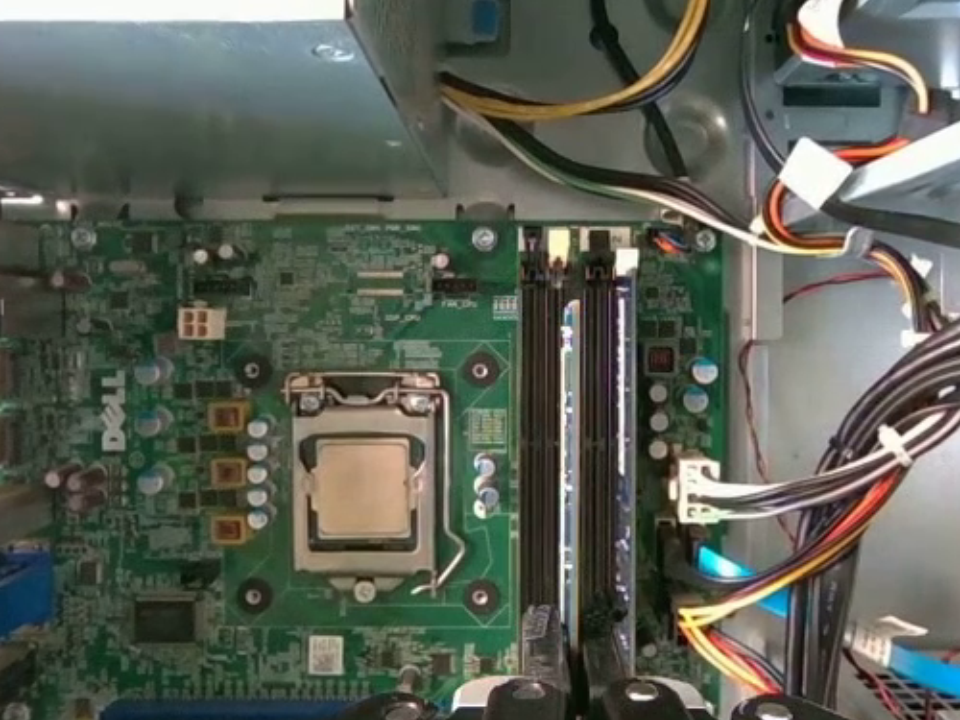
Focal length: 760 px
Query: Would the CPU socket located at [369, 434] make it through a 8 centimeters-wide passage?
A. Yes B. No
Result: A
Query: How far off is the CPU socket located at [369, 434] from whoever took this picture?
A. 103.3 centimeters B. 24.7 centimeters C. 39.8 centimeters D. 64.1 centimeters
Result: B
